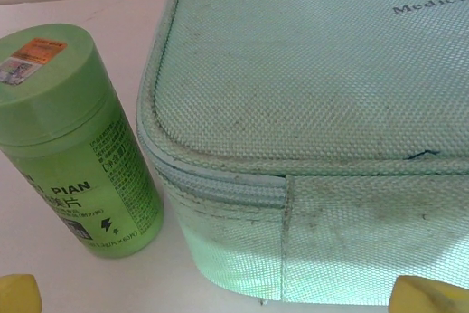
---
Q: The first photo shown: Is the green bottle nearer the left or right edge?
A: Left.
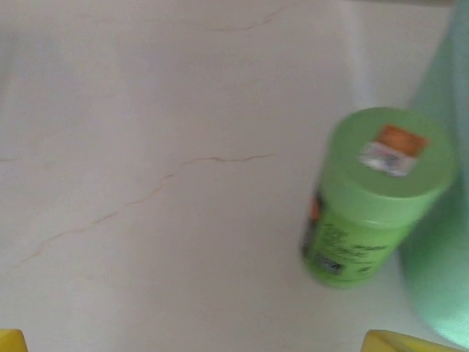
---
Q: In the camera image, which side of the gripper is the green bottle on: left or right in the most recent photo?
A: Right.
